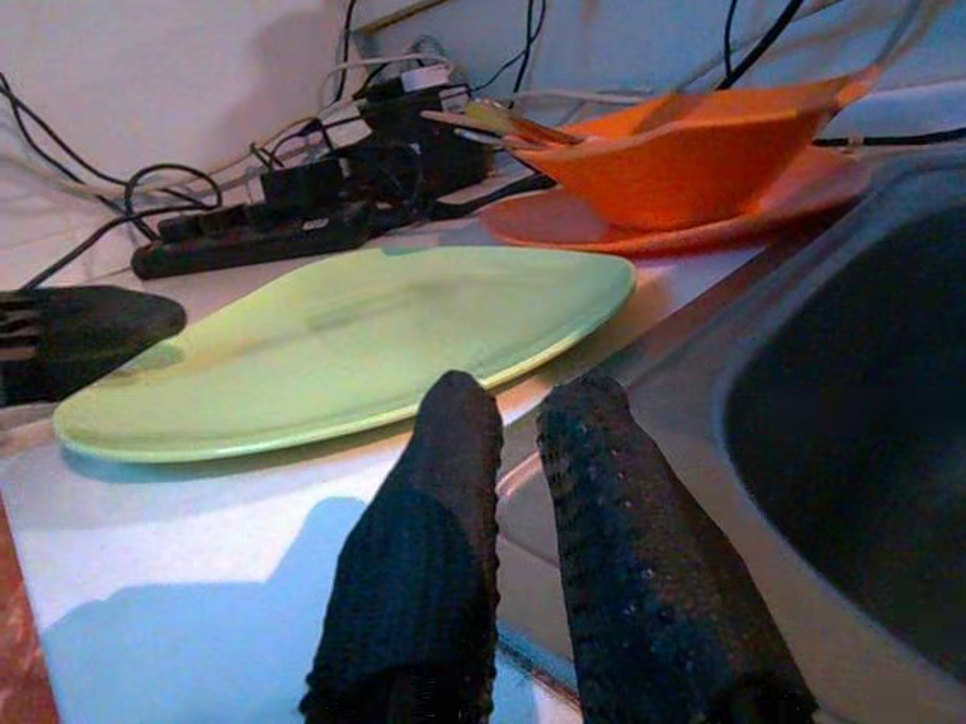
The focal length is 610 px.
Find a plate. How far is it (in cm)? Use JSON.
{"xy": [347, 338], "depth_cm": 28.2}
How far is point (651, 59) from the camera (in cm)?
53.4
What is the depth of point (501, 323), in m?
0.25
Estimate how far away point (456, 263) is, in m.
0.35
